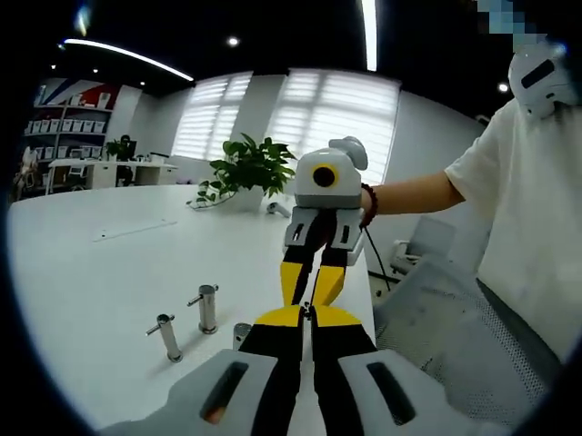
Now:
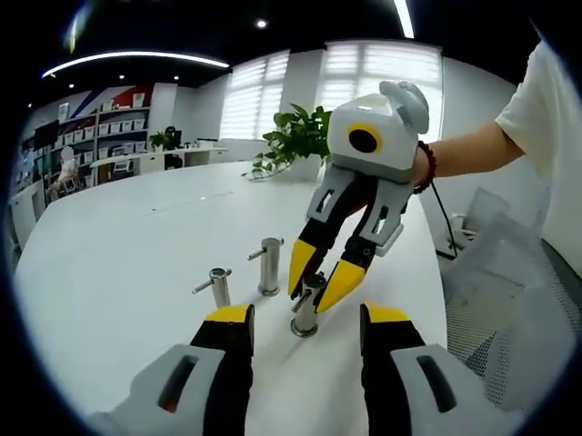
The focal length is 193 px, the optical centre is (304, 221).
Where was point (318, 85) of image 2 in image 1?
[274, 111]
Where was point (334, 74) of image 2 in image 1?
[291, 100]
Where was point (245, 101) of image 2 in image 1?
[202, 119]
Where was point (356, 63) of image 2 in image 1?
[315, 91]
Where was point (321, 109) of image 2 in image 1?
[269, 140]
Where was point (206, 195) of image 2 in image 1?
[152, 224]
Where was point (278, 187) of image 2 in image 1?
[220, 218]
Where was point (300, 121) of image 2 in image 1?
[248, 151]
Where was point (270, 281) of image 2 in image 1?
[209, 321]
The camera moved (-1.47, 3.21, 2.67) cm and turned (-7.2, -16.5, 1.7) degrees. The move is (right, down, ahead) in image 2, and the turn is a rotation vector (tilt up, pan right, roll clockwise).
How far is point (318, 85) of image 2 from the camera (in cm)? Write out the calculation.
In image 1: (274, 111)
Lens distortion: too large to triangulate
Depth by eye ≈ 235.4 cm
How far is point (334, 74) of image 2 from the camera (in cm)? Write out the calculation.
In image 1: (291, 100)
Lens distortion: too large to triangulate
Depth by eye ≈ 219.9 cm
